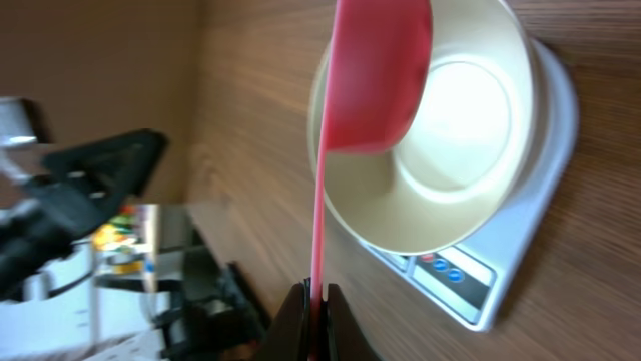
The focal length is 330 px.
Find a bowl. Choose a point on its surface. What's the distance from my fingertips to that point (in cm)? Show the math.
Where the fingertips would meet: at (316, 299), depth ≈ 9.5 cm
Bowl: at (413, 196), depth ≈ 26.1 cm
Forward = object depth − fingertip depth = 26.1 − 9.5 = 16.6 cm
Right of the fingertips ≈ 7.7 cm
Down from the fingertips ≈ -2.2 cm
Distance = √(forward² + right² + down²) = √(16.6² + 7.7² + (-2.2)²) = 18.4 cm
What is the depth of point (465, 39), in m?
0.211
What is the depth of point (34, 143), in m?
0.277
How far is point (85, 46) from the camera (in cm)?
73.3
